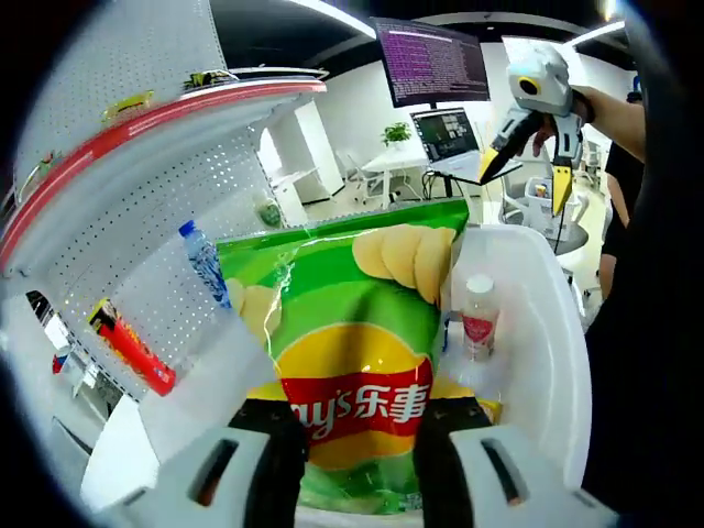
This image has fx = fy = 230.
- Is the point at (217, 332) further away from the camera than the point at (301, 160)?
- No.
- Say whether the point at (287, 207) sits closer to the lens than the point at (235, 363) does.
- No.
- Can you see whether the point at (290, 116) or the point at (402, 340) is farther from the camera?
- It's the point at (290, 116).
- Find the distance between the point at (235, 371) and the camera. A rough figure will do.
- Somewhere near 304 millimeters.
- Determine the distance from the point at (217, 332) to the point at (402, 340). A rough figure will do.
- Somewhere around 459 millimeters.
